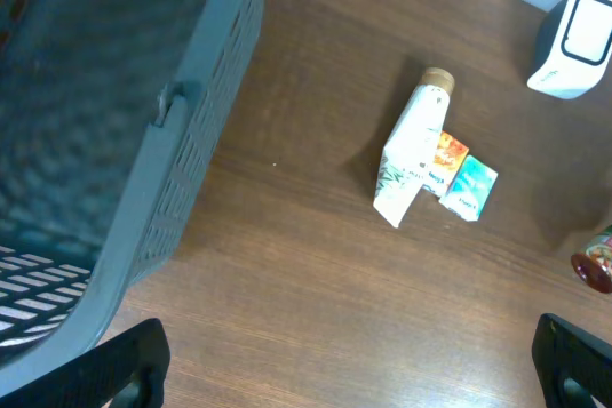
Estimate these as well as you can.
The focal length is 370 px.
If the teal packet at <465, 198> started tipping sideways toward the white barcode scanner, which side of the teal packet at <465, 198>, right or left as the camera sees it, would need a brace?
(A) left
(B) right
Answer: (B) right
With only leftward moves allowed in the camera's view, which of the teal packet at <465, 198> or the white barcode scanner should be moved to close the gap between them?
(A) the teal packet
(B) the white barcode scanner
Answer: (B) the white barcode scanner
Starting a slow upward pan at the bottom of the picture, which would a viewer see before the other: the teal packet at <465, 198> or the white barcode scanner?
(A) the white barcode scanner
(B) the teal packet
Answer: (B) the teal packet
